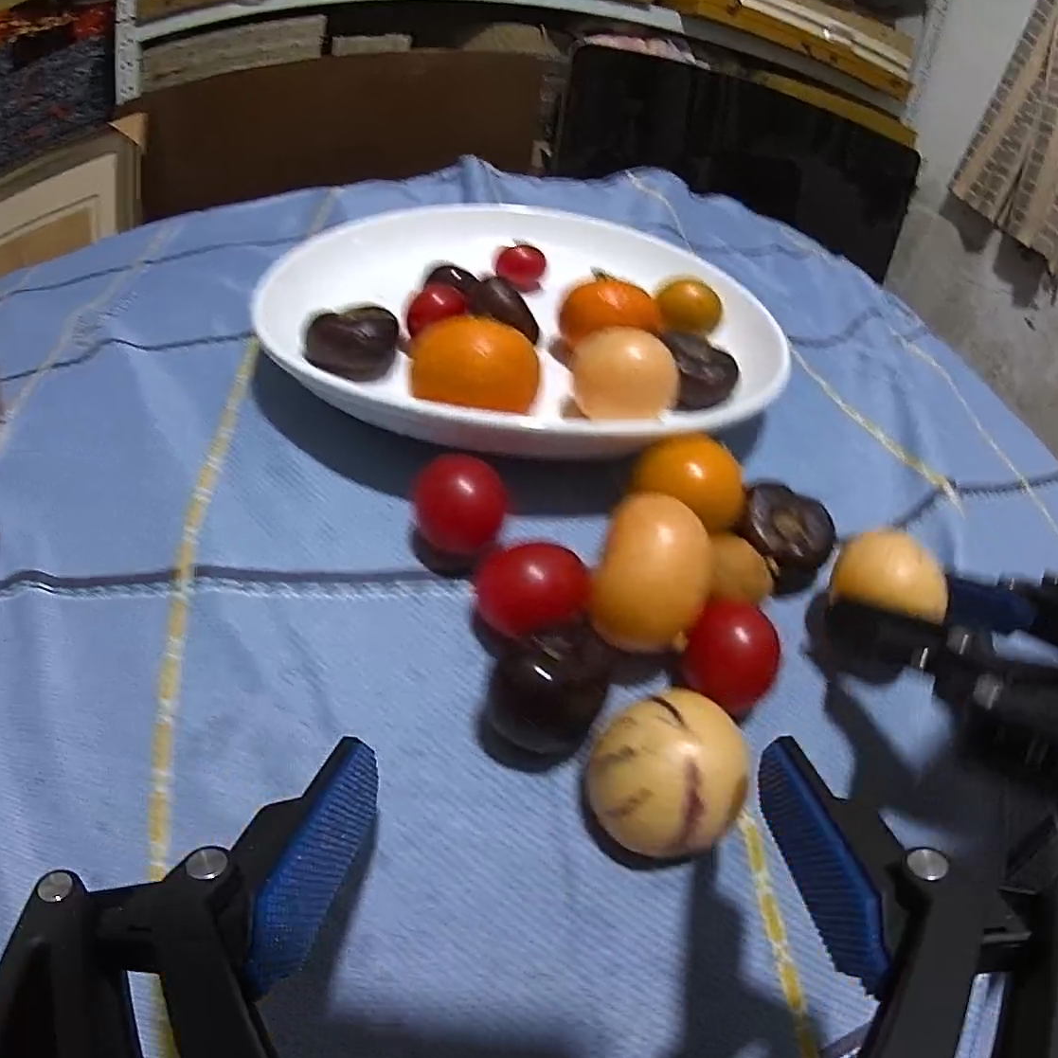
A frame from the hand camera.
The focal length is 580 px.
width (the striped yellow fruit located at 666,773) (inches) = 1.6
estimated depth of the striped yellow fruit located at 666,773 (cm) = 12.1
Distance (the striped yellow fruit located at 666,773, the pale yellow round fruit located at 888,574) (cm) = 9.8
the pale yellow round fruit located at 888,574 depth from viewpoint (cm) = 16.0
